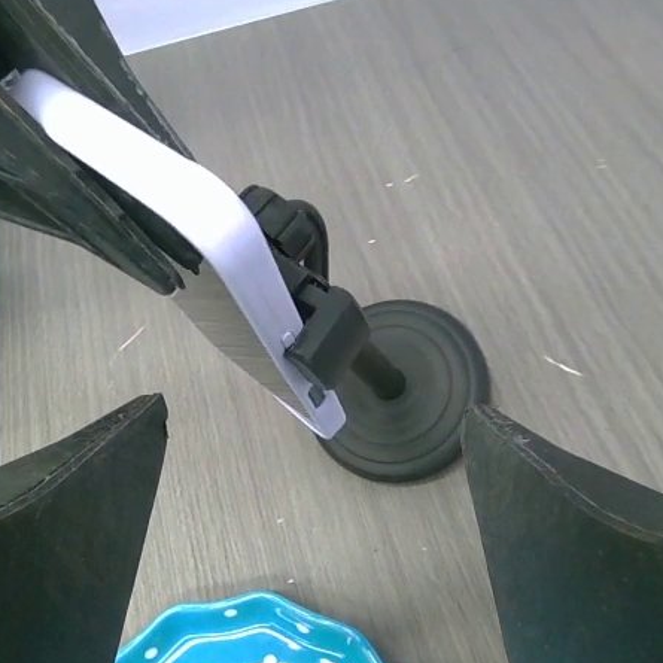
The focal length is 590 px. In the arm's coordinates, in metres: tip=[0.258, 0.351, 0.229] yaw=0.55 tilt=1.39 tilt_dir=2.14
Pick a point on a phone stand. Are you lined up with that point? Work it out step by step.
Phone stand: pixel (425, 414)
Spot straight below the gripper: (345, 558)
Error right in the picture ≈ 0.050 m
Error up in the picture ≈ 0.080 m
Picture right, in the arm's axes = (cos(yaw), sin(yaw)) = (cos(0.55), sin(0.55)) = (0.853, 0.523)
Picture up, in the arm's axes = (-sin(yaw), cos(yaw)) = (-0.523, 0.853)
Move = error right · picture right + error up · picture up = 0.050 · (0.853, 0.523) + 0.080 · (-0.523, 0.853) = (0.001, 0.094) m
Target = tip + move = (0.258, 0.351) + (0.001, 0.094) = (0.259, 0.445) m
Length of the move = √(0.001² + 0.094²) = 0.094 m
Lined up (within 0.02 m)? 0.094 ≥ 0.02, so no
